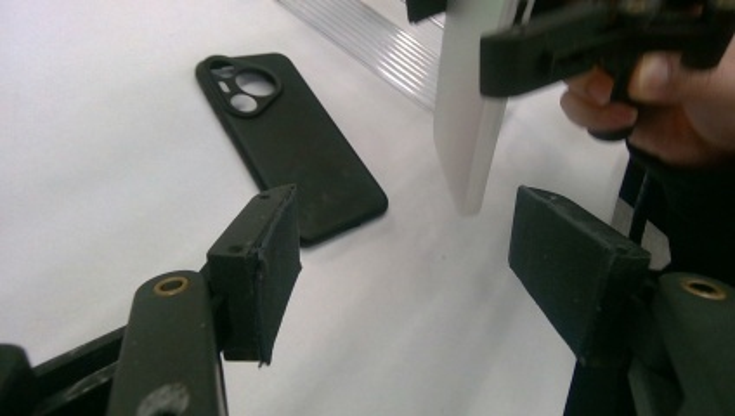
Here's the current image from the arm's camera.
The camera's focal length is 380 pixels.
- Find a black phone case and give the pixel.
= (x=295, y=148)
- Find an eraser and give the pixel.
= Not in view
